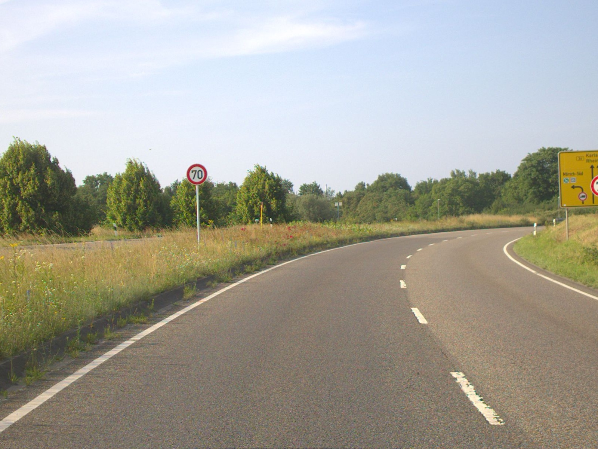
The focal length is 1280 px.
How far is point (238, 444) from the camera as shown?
28.6 ft

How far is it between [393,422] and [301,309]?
11266 mm

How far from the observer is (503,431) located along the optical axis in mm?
9352

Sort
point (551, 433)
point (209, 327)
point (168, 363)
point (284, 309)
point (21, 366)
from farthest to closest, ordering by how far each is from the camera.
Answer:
point (284, 309) → point (209, 327) → point (168, 363) → point (21, 366) → point (551, 433)

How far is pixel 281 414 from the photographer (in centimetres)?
1004

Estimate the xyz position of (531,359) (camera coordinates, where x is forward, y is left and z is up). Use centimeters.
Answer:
(1420, -257, -148)

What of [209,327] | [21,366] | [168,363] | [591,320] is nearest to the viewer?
[21,366]

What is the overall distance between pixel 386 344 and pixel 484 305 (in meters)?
7.00

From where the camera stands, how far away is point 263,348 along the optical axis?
49.1ft

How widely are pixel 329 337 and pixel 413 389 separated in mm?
4688

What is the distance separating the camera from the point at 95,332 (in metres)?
15.4

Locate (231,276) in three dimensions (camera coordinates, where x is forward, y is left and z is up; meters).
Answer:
(28.57, 1.51, -1.15)

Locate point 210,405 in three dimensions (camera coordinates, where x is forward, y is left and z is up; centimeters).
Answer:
(1046, 72, -147)

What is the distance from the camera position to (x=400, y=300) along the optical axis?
917 inches

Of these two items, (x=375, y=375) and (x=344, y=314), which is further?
(x=344, y=314)

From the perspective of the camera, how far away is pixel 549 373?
1277cm

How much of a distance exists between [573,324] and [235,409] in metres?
9.64

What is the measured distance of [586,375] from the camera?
12807mm

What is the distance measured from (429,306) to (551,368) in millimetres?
8584

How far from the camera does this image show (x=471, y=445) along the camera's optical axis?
864 centimetres

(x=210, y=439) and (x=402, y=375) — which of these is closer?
(x=210, y=439)

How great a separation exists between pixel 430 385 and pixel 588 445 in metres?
3.19

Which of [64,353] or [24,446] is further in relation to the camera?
[64,353]
